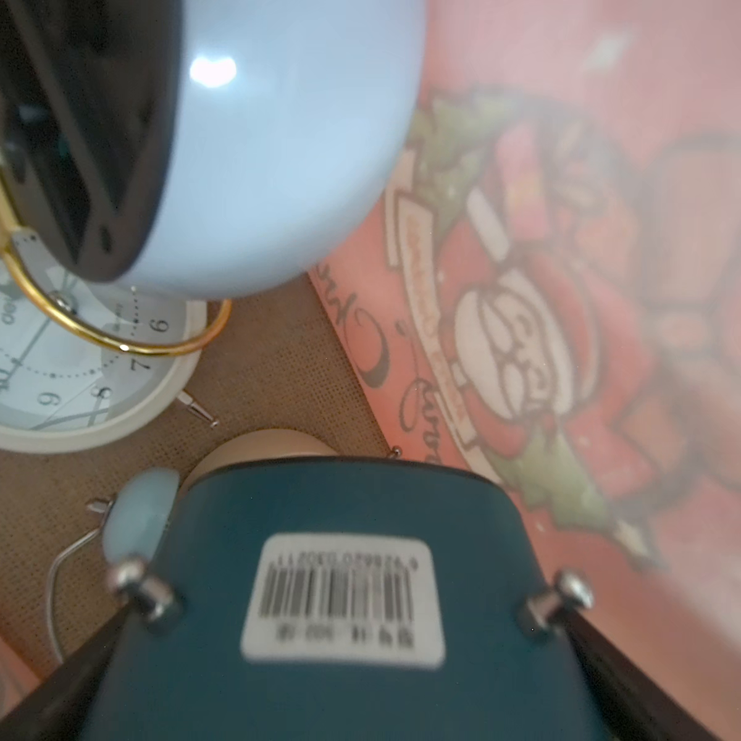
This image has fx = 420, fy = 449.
Quick sanity check: is the pale blue domed clock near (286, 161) closer than 1.8 inches to the end effector tips? Reply YES or NO.

NO.

